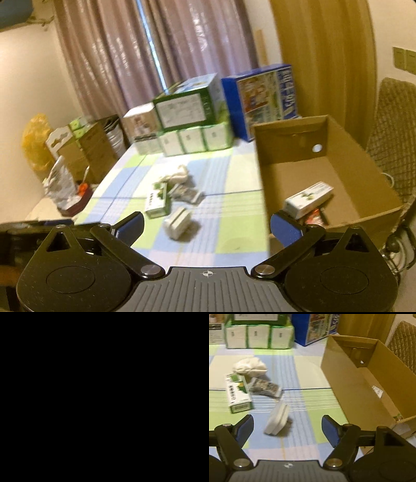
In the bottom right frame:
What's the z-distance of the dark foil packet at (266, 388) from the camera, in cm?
39.3 centimetres
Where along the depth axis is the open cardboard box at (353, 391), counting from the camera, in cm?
36.5 centimetres
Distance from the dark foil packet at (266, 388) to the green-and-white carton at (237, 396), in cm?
8.0 centimetres
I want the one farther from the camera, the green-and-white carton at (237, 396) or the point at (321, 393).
The point at (321, 393)
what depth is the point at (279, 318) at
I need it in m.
0.486 metres
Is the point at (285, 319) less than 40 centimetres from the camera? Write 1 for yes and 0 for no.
0
